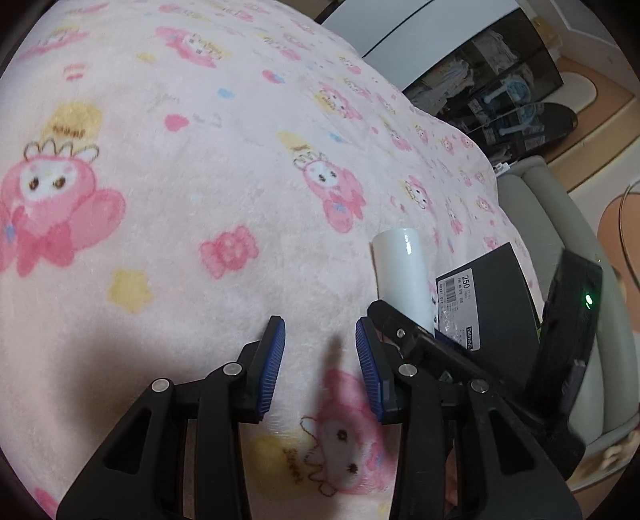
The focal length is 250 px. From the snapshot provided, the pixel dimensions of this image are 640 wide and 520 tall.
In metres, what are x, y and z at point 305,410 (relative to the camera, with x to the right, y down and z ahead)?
(-0.006, 0.073, 0.104)

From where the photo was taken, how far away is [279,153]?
170mm

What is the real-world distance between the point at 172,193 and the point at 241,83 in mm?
161

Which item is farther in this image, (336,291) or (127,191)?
(336,291)

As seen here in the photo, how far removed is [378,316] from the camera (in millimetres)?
157

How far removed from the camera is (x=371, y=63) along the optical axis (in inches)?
50.88

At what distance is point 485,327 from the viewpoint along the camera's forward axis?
199mm

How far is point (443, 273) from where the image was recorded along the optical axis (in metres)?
0.284

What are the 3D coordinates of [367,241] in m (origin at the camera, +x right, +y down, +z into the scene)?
(0.040, -0.016, 0.196)

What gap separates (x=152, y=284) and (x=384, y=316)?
0.134 metres

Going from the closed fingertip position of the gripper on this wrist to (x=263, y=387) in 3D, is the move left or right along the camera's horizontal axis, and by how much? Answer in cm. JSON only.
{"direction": "left", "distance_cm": 1.8}

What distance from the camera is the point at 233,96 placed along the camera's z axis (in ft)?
0.545

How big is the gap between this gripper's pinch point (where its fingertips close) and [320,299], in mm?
16

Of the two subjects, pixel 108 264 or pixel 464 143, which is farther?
pixel 464 143

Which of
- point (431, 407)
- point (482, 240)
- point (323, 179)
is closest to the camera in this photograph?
point (431, 407)

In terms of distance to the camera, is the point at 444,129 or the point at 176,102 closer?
the point at 176,102

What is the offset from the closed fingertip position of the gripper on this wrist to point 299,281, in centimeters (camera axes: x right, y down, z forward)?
(-1.0, -2.3, 0.5)

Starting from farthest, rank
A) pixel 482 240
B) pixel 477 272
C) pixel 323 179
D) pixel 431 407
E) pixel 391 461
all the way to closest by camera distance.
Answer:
pixel 482 240
pixel 477 272
pixel 323 179
pixel 391 461
pixel 431 407

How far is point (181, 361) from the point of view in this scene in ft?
0.258

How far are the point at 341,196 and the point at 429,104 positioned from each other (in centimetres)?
192.5

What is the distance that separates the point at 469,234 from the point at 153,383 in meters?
0.578

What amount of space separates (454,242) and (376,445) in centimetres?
37.2

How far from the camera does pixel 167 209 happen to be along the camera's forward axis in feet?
0.320

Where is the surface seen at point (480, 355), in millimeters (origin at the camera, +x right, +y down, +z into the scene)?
(158, 92, 188)

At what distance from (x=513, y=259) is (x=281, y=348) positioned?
251mm

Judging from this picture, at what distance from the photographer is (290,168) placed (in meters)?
0.171

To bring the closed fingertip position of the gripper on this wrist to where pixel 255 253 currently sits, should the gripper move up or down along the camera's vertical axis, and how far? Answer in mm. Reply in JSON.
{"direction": "up", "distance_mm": 39}
